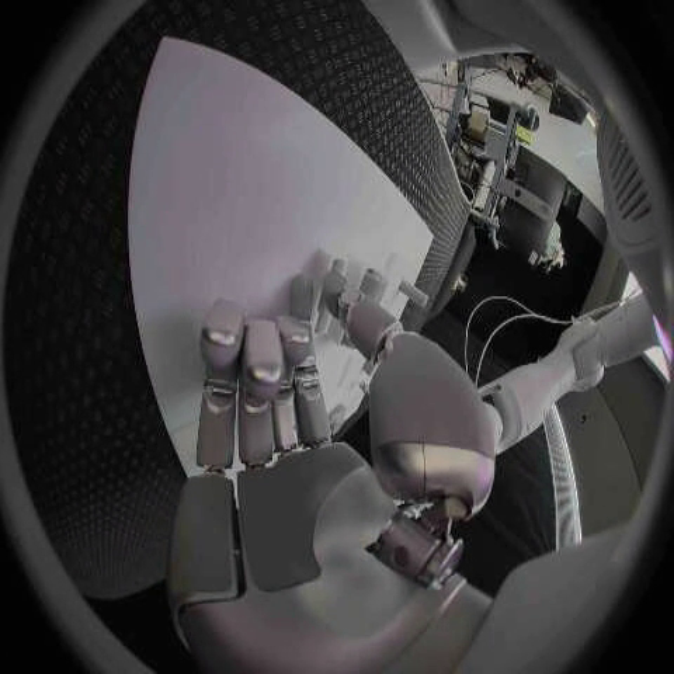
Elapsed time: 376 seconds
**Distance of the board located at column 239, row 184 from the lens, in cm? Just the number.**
6.9

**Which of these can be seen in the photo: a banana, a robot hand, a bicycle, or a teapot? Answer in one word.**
Hand

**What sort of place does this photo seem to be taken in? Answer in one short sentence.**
It is an indoor workspace with equipment in the background.

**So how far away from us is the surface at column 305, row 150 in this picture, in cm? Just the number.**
8.2

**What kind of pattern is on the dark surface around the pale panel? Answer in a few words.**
Rows of small marks

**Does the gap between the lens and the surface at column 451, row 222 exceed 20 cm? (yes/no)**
Yes

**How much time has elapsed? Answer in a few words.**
376 seconds

